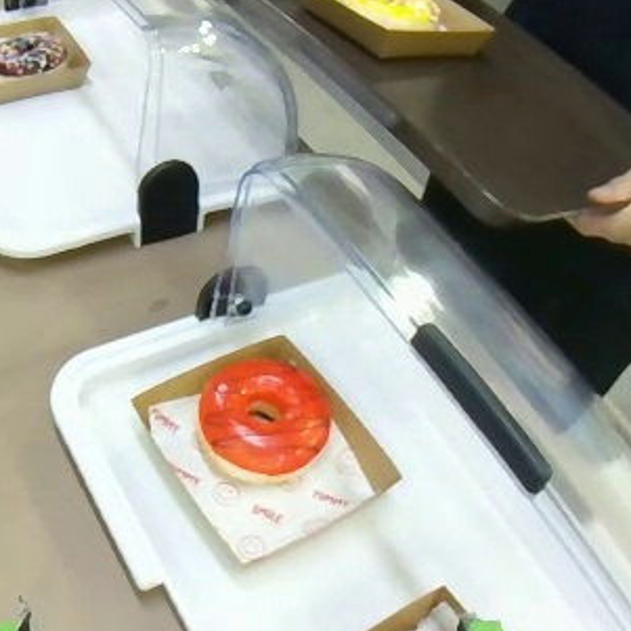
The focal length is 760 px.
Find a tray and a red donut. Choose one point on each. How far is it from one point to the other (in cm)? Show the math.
Tray: pixel (510, 128), depth ≈ 51.5 cm
Red donut: pixel (263, 409), depth ≈ 50.9 cm
Gap across the image ≈ 28.4 cm
Depth gap = 51.5 − 50.9 = 0.6 cm
Straight-line distance = √(gap across the image² + depth gap²) = √(28.4² + 0.6²) = 28.4 cm
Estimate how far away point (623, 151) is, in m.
0.521
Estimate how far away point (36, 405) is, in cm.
53.4
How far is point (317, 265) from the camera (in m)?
0.587
